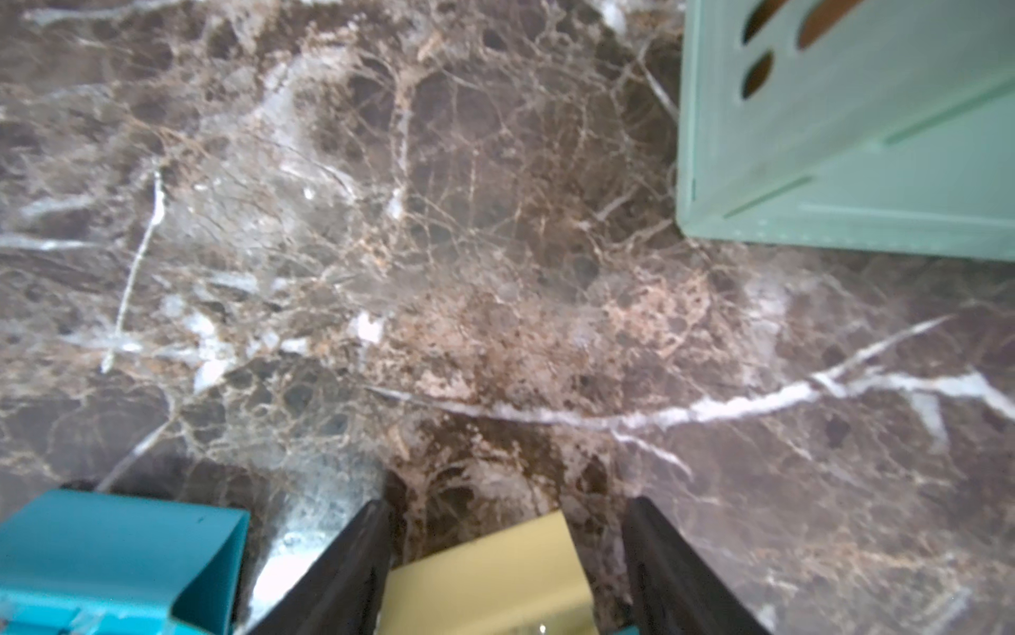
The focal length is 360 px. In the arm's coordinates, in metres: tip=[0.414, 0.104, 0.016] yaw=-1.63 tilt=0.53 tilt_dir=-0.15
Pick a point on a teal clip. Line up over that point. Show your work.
Teal clip: pixel (109, 554)
Spot straight below the gripper: (504, 513)
Error right in the picture ≈ -0.092 m
Error up in the picture ≈ -0.001 m
Picture right, in the arm's axes = (cos(yaw), sin(yaw)) = (cos(-1.63), sin(-1.63)) = (-0.059, -0.998)
Picture up, in the arm's axes = (-sin(yaw), cos(yaw)) = (0.998, -0.059)
Move = error right × picture right + error up × picture up = -0.092 × (-0.059, -0.998) + (-0.001) × (0.998, -0.059) = (0.004, 0.092) m
New position = tip + move = (0.414, 0.104) + (0.004, 0.092) = (0.418, 0.196) m
Length of the move = √(0.004² + 0.092²) = 0.092 m
Lined up to begin with (within 0.02 m)? 0.092 ≥ 0.02, so no
